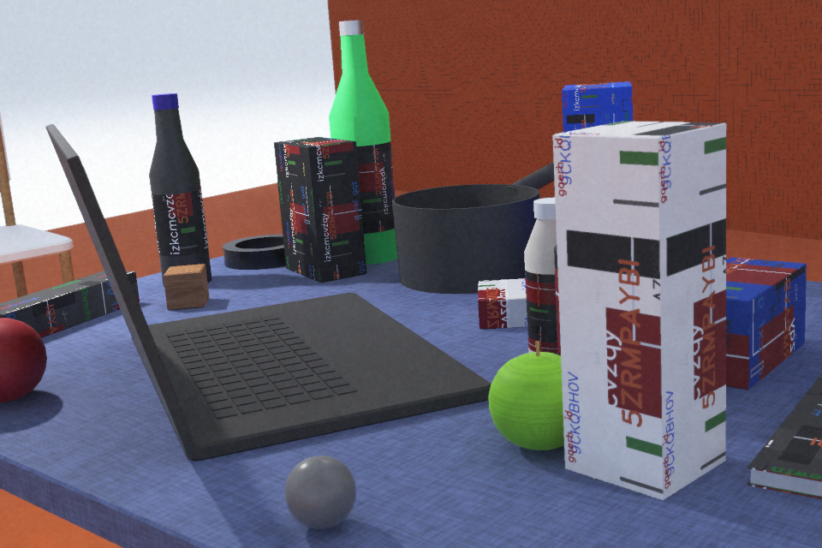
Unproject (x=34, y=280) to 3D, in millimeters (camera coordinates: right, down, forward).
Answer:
(-1582, 27, 4310)

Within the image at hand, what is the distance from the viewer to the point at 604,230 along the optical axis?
0.605m

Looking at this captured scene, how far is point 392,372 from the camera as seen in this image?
2.778 ft

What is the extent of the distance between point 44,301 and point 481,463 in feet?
1.915

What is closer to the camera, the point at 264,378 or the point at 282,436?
the point at 282,436

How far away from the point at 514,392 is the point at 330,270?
57.7 cm

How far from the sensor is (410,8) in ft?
18.422

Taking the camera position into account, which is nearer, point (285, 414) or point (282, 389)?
point (285, 414)

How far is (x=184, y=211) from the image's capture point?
1.226m

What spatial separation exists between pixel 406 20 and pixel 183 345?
4.927 metres

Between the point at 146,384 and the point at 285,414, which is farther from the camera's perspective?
the point at 146,384

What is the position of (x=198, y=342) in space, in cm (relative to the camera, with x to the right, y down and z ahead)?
(-20.1, 6.4, 96.8)

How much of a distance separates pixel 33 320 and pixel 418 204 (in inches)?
18.09

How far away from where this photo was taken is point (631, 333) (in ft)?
1.990

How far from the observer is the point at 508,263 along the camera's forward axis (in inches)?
44.34

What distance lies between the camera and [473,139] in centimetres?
543.9

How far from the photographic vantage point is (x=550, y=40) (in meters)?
4.888
